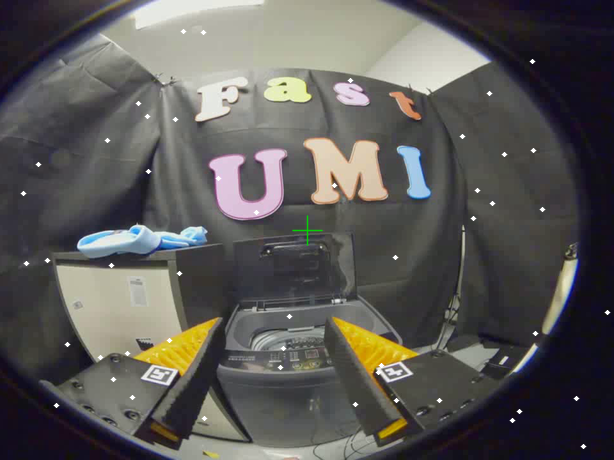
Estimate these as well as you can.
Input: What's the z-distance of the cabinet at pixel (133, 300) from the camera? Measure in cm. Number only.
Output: 23.7
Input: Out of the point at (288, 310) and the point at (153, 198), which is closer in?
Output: point at (288, 310)
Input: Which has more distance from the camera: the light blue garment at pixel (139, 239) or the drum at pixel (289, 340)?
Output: drum
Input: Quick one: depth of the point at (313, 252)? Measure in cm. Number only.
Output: 58.2
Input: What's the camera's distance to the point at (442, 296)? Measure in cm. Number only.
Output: 87.4
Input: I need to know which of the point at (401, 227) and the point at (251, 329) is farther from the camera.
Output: point at (401, 227)
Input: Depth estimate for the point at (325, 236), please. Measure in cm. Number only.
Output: 59.3
